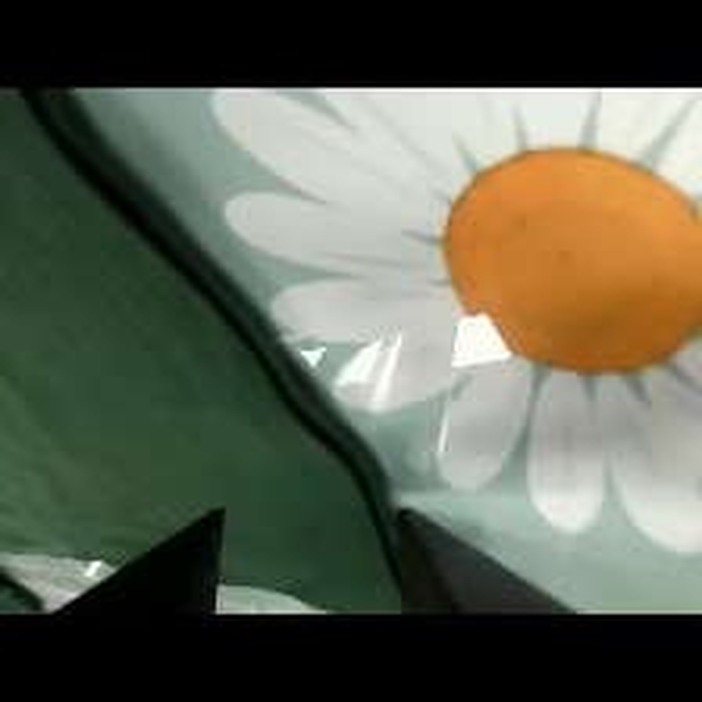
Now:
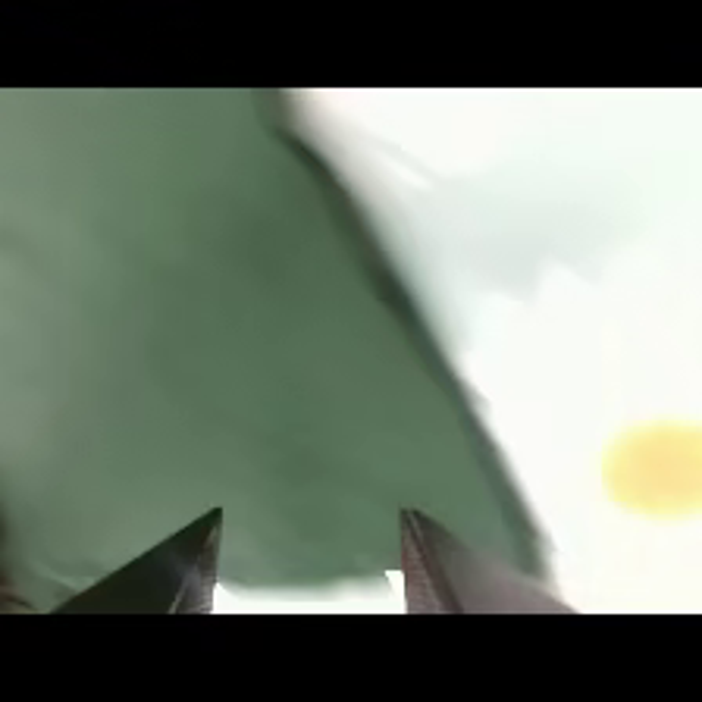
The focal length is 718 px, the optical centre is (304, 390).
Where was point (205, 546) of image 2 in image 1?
on the gripper
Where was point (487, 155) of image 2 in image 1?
out of view
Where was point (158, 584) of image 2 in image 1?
on the gripper
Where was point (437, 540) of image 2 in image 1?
on the gripper
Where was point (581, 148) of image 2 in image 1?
out of view
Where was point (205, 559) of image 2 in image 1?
on the gripper
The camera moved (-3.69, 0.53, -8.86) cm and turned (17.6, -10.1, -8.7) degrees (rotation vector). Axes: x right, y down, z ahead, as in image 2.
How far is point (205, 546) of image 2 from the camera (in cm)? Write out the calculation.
Match in image 1: it moves with the camera, so can't triangulate
Depth ≈ 17.0 cm
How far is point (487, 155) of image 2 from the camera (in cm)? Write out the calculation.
Match in image 1: out of view, so can't triangulate
Depth ≈ 19.8 cm
